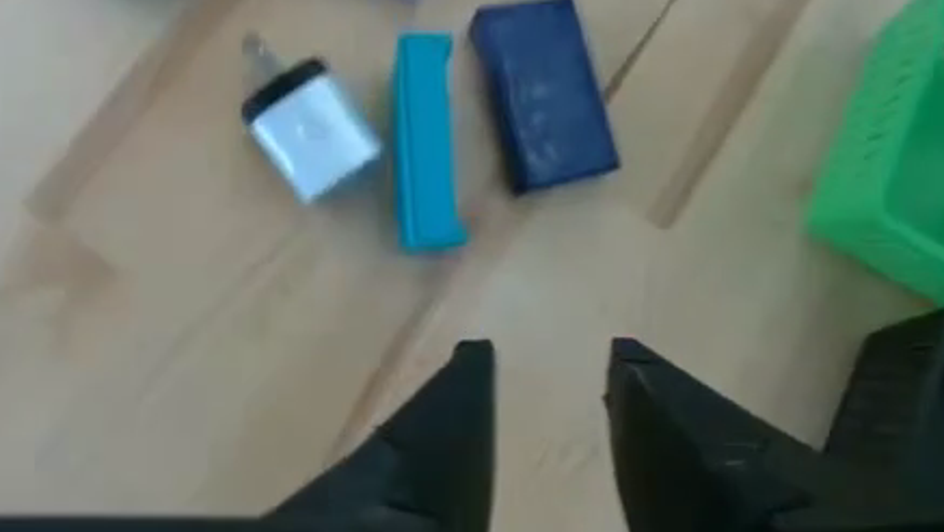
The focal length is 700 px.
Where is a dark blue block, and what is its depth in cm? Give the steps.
Location: (523, 33)
Edge pixels: (518, 2), (567, 179)
Size in pixels = √((567 − 518)² + (179 − 2)²) = 184 px
True size ≈ 6.0 cm
Distance = focal length × true size / size in pixels = 700 × 6.0 / 184 = 22.8 cm
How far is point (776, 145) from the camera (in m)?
0.258
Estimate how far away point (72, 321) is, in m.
0.207
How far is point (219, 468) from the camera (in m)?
0.210
